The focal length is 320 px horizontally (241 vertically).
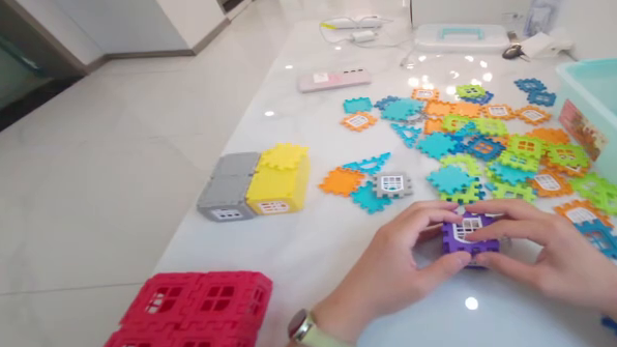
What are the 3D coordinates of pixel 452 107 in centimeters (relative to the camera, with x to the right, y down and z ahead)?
(25.1, -14.6, 52.2)

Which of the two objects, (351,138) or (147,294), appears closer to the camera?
(147,294)

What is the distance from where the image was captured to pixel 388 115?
54.7cm

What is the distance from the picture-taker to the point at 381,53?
2.337 ft

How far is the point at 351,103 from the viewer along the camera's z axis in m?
0.596

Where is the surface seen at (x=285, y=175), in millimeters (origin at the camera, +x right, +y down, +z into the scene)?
(-26, 2, 447)

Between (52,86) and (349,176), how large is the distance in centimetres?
321.6

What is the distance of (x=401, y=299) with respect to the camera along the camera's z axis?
1.016ft

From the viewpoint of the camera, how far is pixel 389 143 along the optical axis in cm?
50.1

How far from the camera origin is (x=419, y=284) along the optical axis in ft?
1.006

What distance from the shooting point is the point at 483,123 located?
0.471m

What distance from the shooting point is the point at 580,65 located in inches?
14.57

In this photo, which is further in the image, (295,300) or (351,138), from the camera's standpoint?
(351,138)

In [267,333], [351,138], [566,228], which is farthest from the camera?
[351,138]

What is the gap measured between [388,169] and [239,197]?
0.633 ft

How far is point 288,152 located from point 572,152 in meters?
0.405

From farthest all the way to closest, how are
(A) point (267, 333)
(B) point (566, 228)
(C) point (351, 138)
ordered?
(C) point (351, 138), (A) point (267, 333), (B) point (566, 228)

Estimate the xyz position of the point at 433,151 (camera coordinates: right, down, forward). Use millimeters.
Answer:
(184, -37, 465)

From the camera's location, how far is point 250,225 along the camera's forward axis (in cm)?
47.8

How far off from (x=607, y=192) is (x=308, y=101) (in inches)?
20.65

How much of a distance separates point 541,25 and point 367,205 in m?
0.694

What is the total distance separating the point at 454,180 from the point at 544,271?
7.16 inches
